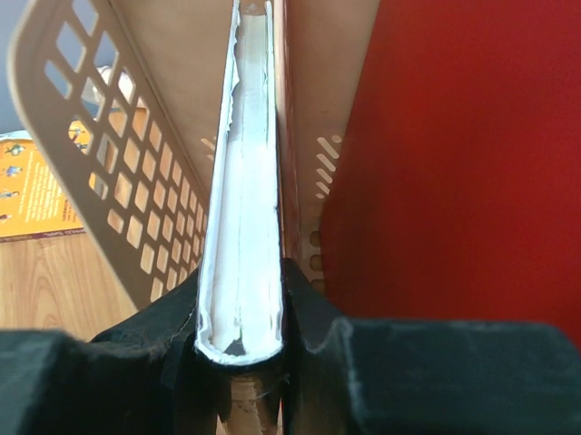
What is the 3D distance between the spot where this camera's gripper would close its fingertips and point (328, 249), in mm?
176

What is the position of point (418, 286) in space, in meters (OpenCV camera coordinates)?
(0.044, 0.024, 0.138)

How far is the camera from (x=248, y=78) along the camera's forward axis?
117 mm

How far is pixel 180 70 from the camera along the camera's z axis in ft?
0.68

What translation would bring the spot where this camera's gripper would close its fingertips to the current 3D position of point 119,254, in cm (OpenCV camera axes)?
(-6.7, 0.0, 3.1)

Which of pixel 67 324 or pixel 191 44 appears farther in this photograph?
pixel 67 324

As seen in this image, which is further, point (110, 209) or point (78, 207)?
point (110, 209)

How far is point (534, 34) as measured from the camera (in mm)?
76

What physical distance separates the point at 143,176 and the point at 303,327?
16.0 centimetres

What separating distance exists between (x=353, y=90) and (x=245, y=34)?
0.11 m

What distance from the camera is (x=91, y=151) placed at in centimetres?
15.5

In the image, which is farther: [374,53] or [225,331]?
[374,53]

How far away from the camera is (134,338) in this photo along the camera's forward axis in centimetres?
6.9

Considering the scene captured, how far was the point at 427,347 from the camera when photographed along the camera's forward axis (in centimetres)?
3.4

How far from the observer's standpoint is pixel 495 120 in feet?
0.29

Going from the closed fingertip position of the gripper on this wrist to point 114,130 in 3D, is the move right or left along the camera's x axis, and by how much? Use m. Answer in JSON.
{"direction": "left", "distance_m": 0.066}

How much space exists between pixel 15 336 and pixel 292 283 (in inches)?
3.13

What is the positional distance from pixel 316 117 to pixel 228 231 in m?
0.17

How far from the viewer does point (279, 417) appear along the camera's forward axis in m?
0.10

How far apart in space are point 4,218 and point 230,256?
0.42 m

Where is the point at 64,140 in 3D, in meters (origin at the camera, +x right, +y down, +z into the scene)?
(-0.084, -0.029, 0.138)

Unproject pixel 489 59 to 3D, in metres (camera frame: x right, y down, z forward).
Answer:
(0.045, -0.036, 0.091)

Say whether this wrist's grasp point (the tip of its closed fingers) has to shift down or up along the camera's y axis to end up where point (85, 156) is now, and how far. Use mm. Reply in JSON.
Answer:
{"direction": "up", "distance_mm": 42}

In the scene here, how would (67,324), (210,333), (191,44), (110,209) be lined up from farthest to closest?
(67,324)
(191,44)
(110,209)
(210,333)

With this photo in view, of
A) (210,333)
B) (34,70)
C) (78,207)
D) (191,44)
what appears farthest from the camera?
(191,44)

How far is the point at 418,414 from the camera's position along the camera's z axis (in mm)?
31

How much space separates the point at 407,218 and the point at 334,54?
103 mm
